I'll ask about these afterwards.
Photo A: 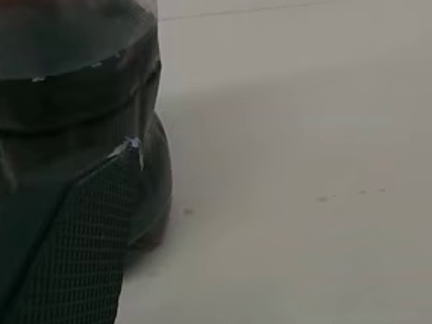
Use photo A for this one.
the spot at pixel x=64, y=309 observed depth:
7.5 cm.
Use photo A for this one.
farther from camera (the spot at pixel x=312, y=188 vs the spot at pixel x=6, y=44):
The spot at pixel x=312, y=188.
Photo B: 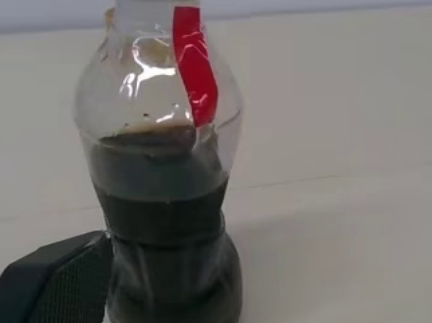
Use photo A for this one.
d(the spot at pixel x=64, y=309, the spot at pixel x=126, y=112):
8.2 cm.
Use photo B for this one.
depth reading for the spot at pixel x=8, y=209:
31.6 cm.
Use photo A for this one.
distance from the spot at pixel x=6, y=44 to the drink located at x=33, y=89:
1.1 cm.
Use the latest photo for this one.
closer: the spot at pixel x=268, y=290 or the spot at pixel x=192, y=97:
The spot at pixel x=192, y=97.
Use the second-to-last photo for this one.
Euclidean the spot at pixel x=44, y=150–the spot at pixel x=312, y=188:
10.1 cm.
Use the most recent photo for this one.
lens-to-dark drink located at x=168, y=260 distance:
17.8 cm.
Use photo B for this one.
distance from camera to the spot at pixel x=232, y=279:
20.6 cm.
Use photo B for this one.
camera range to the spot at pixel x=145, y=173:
16.3 cm.
